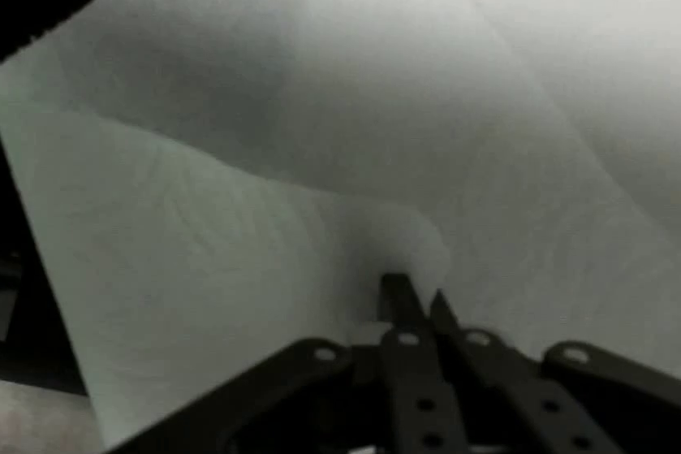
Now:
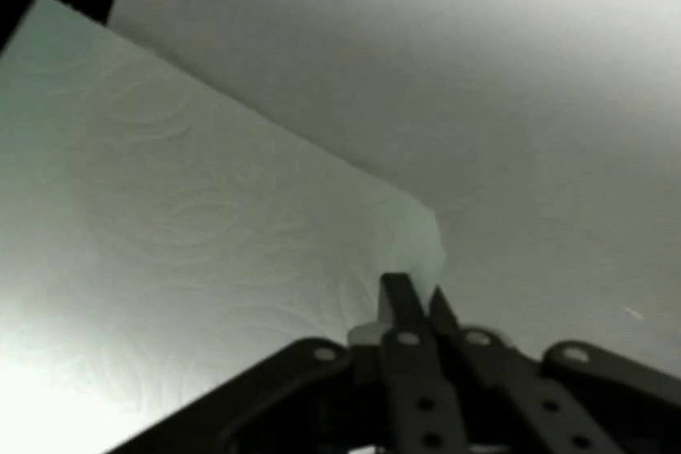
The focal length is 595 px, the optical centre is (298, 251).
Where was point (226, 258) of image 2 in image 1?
hidden
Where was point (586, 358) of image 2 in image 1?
on the gripper
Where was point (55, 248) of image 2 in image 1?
hidden
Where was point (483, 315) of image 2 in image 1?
hidden
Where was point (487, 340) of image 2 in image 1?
on the gripper
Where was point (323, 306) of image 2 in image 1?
hidden
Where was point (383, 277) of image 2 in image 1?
on the gripper
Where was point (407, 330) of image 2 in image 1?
on the gripper
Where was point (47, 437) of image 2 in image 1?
out of view
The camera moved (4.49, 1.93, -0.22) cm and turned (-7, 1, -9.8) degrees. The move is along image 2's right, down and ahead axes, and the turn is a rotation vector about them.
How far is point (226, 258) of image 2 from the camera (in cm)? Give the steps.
In image 1: hidden, so can't triangulate
Depth ~ 18.2 cm
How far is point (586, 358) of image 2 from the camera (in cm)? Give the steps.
In image 1: it moves with the camera, so can't triangulate
Depth ~ 11.8 cm
